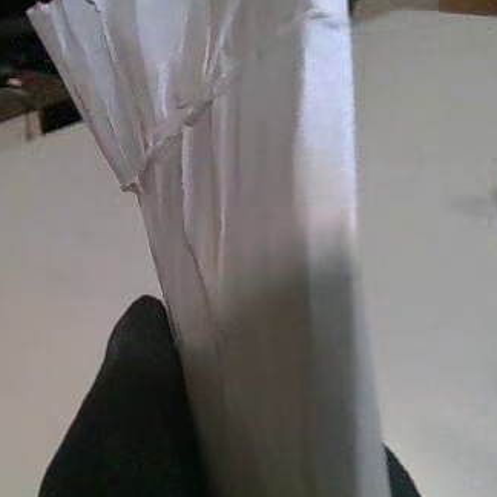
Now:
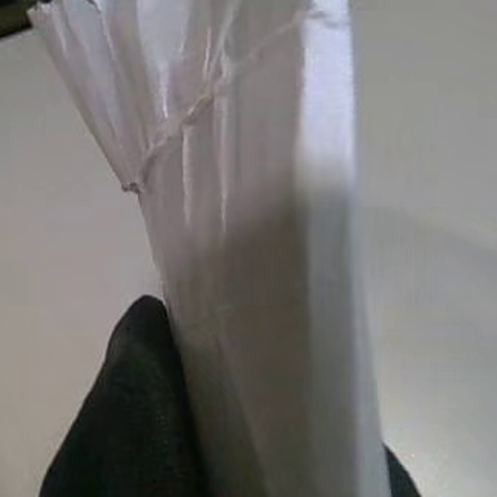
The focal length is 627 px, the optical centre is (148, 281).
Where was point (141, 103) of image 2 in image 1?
moved
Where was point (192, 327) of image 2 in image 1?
on the gripper
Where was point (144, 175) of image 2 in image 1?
on the gripper
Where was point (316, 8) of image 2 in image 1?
on the gripper
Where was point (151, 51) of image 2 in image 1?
moved
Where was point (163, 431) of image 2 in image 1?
on the gripper
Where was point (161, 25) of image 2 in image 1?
moved
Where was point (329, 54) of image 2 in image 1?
on the gripper
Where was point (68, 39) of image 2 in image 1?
on the gripper
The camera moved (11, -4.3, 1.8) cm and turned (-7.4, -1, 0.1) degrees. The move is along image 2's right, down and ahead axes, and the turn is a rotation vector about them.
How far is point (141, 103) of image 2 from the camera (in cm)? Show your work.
Match in image 1: it moved, so can't triangulate
Depth by eye ≈ 9.1 cm
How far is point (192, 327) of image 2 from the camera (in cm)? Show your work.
Match in image 1: it moves with the camera, so can't triangulate
Depth by eye ≈ 7.0 cm
